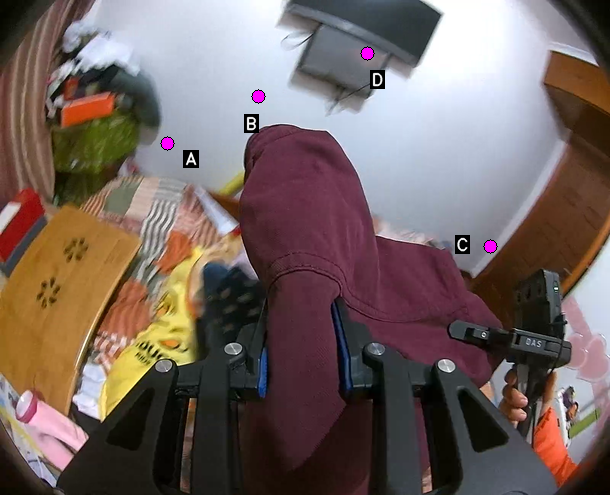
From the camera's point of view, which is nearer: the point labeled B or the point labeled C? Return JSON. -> {"value": "point labeled B"}
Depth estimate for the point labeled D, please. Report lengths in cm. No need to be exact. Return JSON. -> {"value_cm": 81}
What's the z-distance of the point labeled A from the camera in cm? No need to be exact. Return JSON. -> {"value_cm": 111}
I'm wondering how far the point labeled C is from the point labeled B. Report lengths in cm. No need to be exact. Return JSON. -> {"value_cm": 232}
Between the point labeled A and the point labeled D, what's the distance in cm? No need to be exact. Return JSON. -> {"value_cm": 119}
